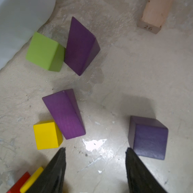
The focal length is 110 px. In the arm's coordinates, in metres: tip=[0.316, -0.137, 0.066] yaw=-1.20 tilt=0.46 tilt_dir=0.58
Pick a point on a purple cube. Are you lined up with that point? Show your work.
Purple cube: pixel (148, 137)
Going straight down, the gripper lands at: (100, 128)
Gap right in the picture ≈ 0.049 m
Gap up in the picture ≈ 0.005 m (as if seen from straight overhead; perspective puts the point's pixel below the landing spot)
Picture right, in the arm's axes = (cos(yaw), sin(yaw)) = (cos(-1.20), sin(-1.20)) = (0.362, -0.932)
Picture up, in the arm's axes = (-sin(yaw), cos(yaw)) = (0.932, 0.362)
Move = gap right · picture right + gap up · picture up = 0.049 · (0.362, -0.932) + 0.005 · (0.932, 0.362) = (0.022, -0.044) m
Target = tip + move = (0.316, -0.137) + (0.022, -0.044) = (0.338, -0.181) m
Distance to move = √(0.022² + (-0.044)²) = 0.049 m
Lined up (within 0.02 m)? 0.049 ≥ 0.02, so no
